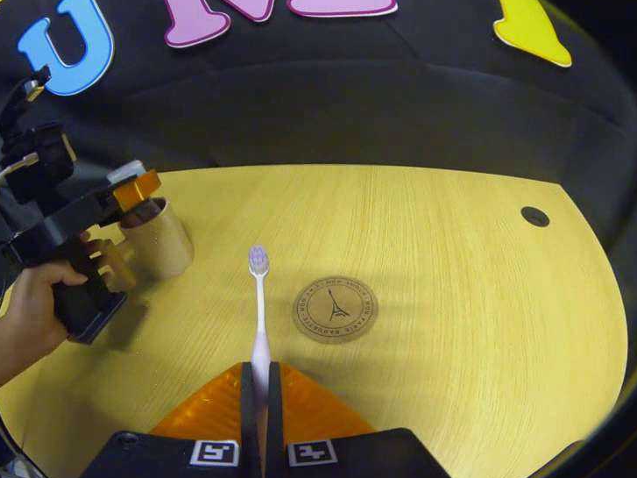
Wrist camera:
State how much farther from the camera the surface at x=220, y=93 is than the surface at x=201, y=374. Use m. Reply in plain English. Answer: Roughly 0.201 m farther from the camera.
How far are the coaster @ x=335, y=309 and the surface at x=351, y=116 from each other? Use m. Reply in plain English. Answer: Looks like 0.355 m.
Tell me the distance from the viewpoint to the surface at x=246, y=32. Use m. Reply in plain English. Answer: Depth: 0.320 m.
